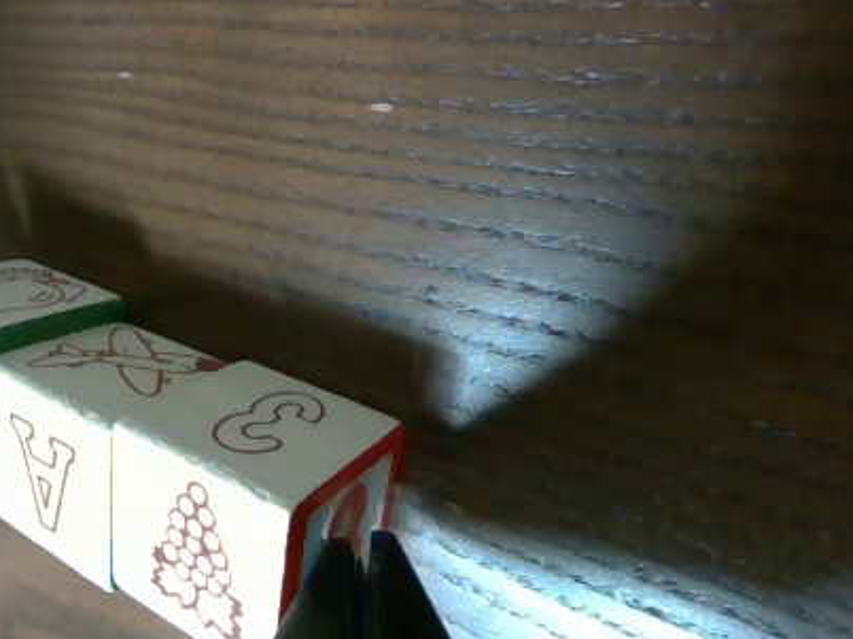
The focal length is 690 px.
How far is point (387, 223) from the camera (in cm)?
9.7
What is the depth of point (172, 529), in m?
0.091
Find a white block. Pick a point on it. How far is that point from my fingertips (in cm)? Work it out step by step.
Where the fingertips would meet: at (346, 594), depth: about 9.5 cm
White block: at (102, 374), depth: about 10.5 cm
Ahead = object depth - fingertip depth = 10.5 - 9.5 = 1.0 cm
Right of the fingertips: about -3.7 cm
Down from the fingertips: about -3.0 cm
Total distance = sqrt(ahead^2 + right^2 + down^2) = sqrt(1.0^2 + (-3.7)^2 + (-3.0)^2) = 4.9 cm
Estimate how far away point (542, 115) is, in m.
0.083
